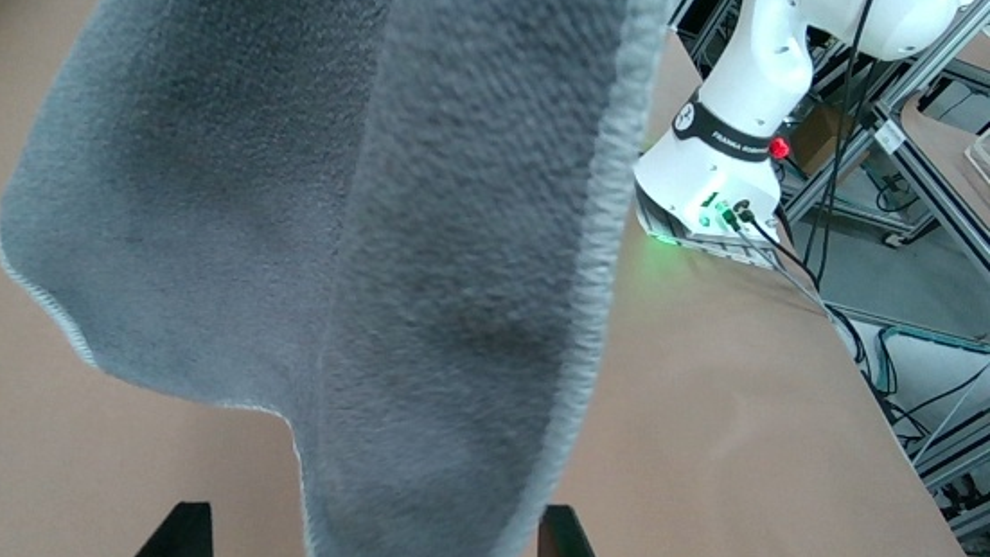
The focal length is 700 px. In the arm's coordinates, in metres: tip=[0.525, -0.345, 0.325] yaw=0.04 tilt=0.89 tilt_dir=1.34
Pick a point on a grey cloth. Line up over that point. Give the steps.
Grey cloth: pixel (380, 187)
Going straight down, the gripper lands at: (376, 529)
Gap right in the image ≈ -0.023 m
Gap up in the image ≈ 0.018 m
Image right, in the arm's axes = (cos(yaw), sin(yaw)) = (cos(0.04), sin(0.04)) = (0.999, 0.040)
Image up, in the arm's axes = (-sin(yaw), cos(yaw)) = (-0.040, 0.999)
Move = gap right × image right + gap up × image up = -0.023 × (0.999, 0.040) + 0.018 × (-0.040, 0.999) = (-0.024, 0.017) m
Goal = tip + move = (0.525, -0.345) + (-0.024, 0.017) = (0.501, -0.328) m
Distance to move = √((-0.024)² + 0.017²) = 0.029 m
Lined up already (within 0.02 m)? 0.029 ≥ 0.02, so no
